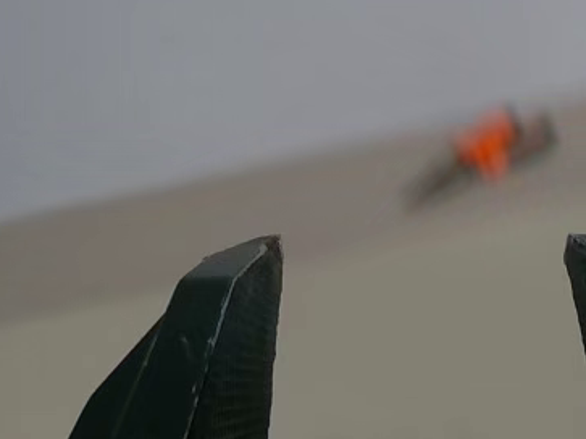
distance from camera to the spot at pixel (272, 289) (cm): 10
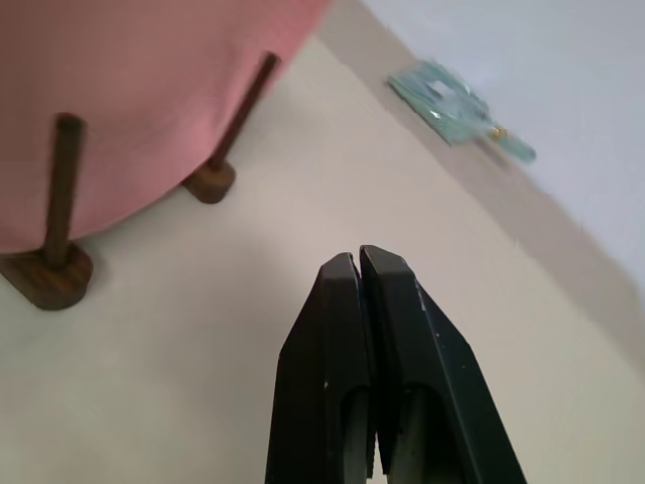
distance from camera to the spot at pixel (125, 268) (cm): 17
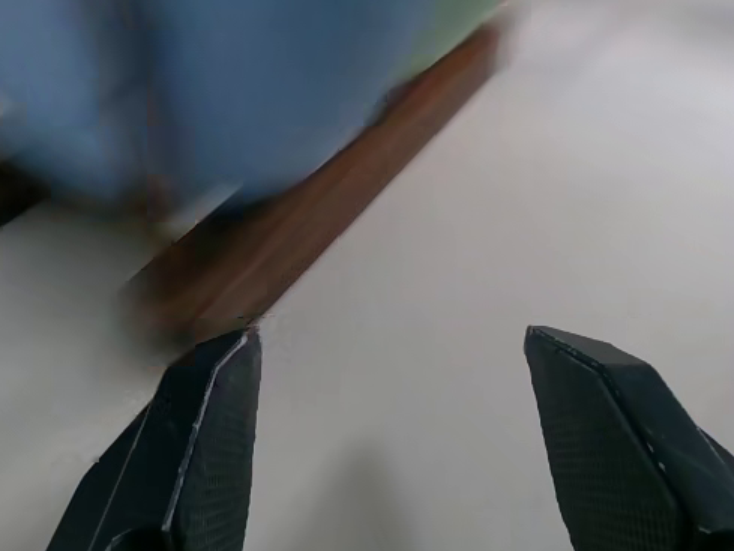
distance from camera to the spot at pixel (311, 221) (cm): 16
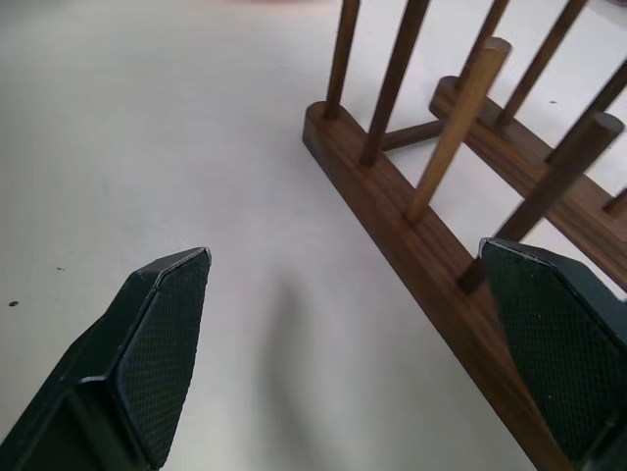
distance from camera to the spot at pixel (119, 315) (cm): 7
